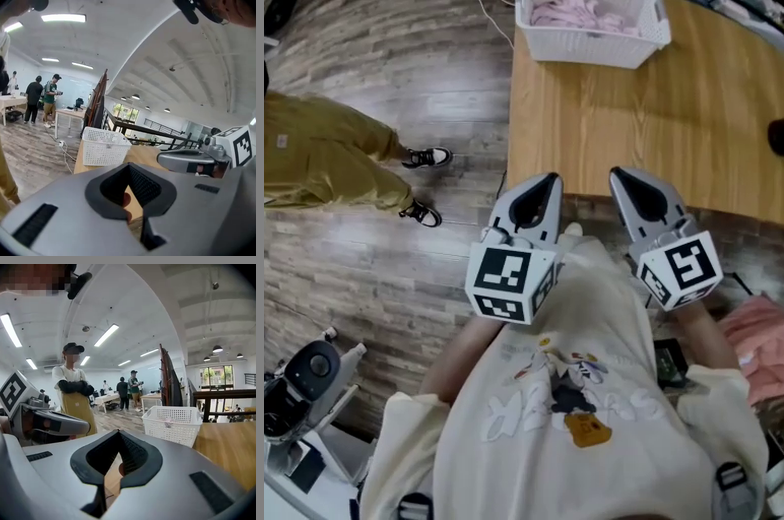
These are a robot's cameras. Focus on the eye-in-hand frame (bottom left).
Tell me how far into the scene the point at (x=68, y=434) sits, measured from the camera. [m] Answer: I'd estimate 0.103 metres.
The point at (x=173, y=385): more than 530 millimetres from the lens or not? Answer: Yes
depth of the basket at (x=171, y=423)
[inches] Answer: It's 13.8 inches away.
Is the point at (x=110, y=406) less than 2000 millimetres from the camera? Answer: No
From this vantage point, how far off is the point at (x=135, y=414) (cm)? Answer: Estimated at 276.9 centimetres.
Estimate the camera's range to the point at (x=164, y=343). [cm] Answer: It's about 414.9 centimetres away.
